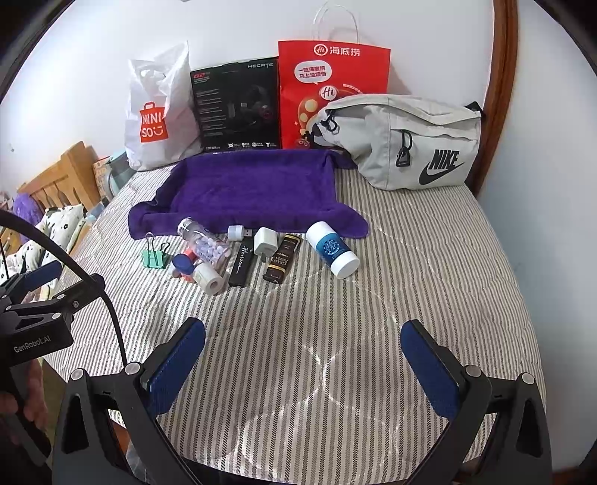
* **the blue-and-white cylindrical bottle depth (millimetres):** 275
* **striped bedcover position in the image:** (x=373, y=317)
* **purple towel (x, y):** (x=250, y=190)
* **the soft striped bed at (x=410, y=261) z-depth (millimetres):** 303
